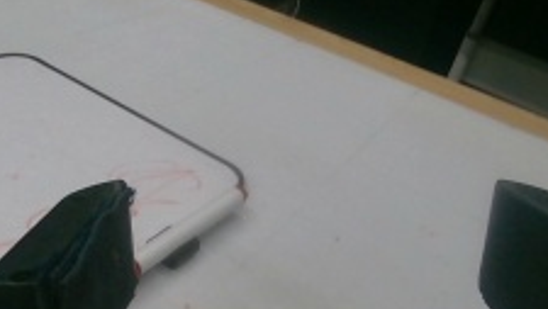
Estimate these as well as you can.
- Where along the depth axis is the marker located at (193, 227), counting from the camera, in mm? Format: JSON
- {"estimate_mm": 255}
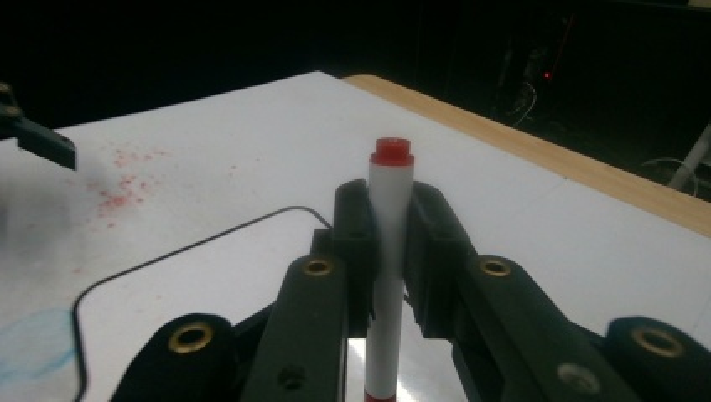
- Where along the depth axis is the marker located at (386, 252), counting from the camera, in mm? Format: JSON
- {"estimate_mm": 96}
